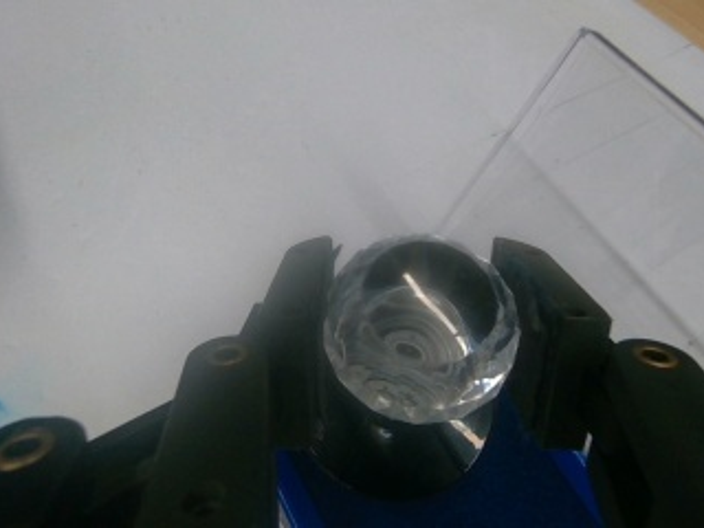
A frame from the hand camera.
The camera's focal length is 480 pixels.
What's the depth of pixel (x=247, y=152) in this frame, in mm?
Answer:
211 mm
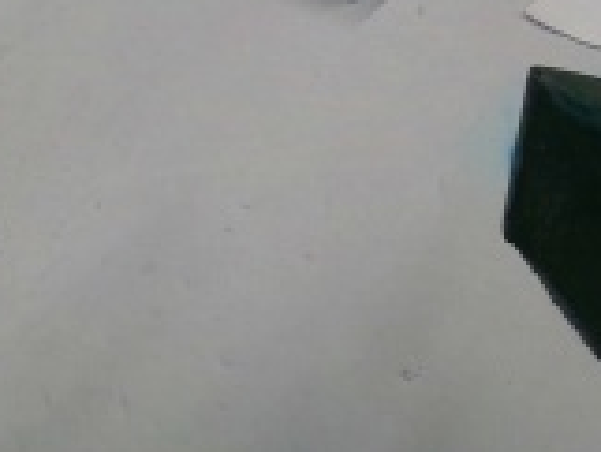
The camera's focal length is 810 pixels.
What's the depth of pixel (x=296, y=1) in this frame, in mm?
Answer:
231 mm
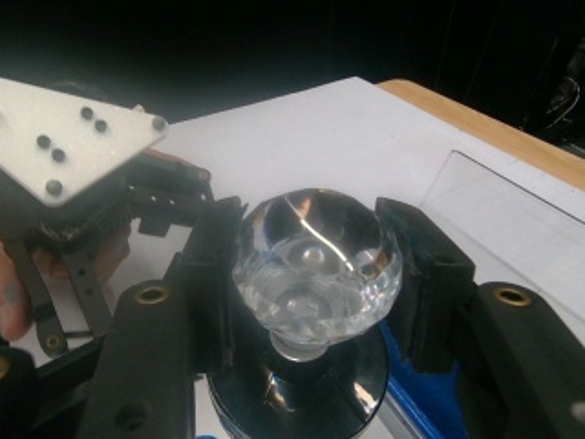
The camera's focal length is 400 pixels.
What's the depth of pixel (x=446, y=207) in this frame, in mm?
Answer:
283 mm
